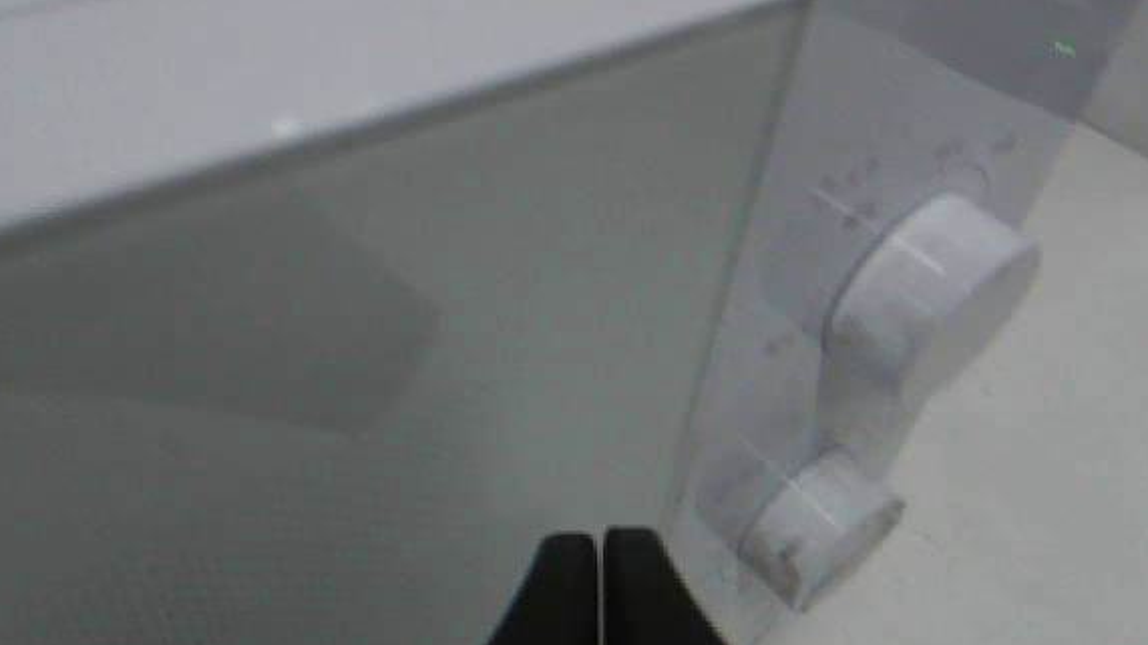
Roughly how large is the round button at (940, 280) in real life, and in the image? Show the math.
Actual size ≈ 3.5 cm
Edges: (873, 381), (986, 212)
Size in pixels = √((986 − 873)² + (381 − 212)²) = 203 px
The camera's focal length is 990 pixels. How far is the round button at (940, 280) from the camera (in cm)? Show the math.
Distance = focal length × actual size / size in pixels = 990 × 3.5 / 203 = 17.1 cm
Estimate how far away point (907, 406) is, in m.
0.185
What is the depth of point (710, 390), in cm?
16.3
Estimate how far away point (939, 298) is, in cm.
16.7
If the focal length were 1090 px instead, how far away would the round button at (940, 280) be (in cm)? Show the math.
Distance = focal length × actual size / size in pixels = 1090 × 3.5 / 203 = 18.8 cm
